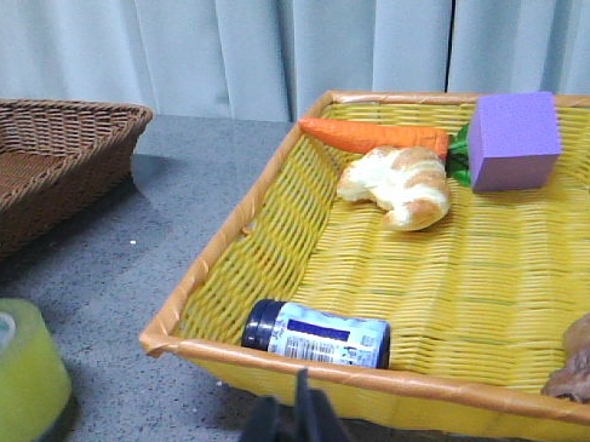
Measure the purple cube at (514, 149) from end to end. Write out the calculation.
Physical size ≈ 7.7 cm
Endpoints: (511, 94), (517, 188)
Apparent size = √((517 - 511)² + (188 - 94)²) = 94 px
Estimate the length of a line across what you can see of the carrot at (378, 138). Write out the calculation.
Physical size ≈ 12.9 cm
Endpoints: (305, 132), (447, 144)
Apparent size = √((447 - 305)² + (144 - 132)²) = 143 px
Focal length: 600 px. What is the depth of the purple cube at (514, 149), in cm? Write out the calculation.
Depth = focal length × physical size / apparent size = 600 × 7.7 / 94 = 49.1 cm
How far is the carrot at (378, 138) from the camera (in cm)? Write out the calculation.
Depth = focal length × physical size / apparent size = 600 × 12.9 / 143 = 54.1 cm
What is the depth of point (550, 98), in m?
0.489
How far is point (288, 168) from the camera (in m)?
0.500
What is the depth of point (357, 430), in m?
0.334
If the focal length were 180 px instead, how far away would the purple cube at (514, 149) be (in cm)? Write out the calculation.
Depth = focal length × physical size / apparent size = 180 × 7.7 / 94 = 14.7 cm
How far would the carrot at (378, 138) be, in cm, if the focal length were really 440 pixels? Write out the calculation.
Depth = focal length × physical size / apparent size = 440 × 12.9 / 143 = 39.7 cm
